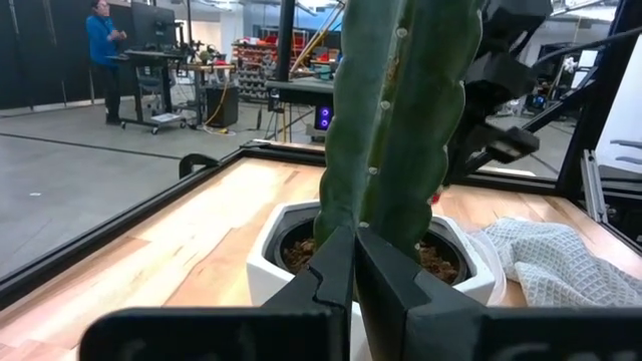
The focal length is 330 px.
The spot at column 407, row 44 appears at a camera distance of 4.4 in.
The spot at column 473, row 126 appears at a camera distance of 14.4 in.
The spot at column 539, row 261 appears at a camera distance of 15.8 in.
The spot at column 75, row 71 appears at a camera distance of 162.9 in.
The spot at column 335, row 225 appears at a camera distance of 5.8 in.
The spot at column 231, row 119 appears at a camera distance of 165.5 in.
